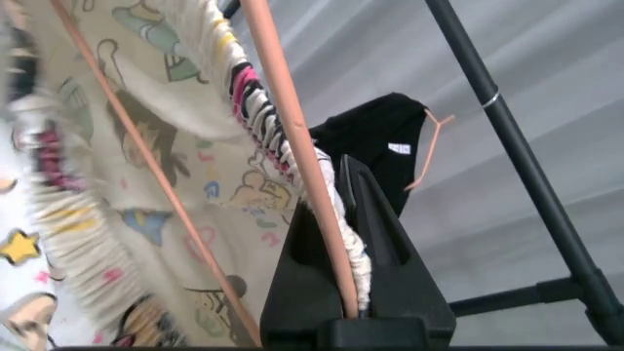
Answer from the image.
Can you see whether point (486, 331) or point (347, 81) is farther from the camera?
Point (347, 81)
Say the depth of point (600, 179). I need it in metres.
0.774 metres
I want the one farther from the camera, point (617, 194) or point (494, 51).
Point (494, 51)
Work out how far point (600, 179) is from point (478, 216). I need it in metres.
0.299 metres
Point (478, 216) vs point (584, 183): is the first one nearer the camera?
No
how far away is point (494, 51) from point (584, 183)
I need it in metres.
0.424 metres
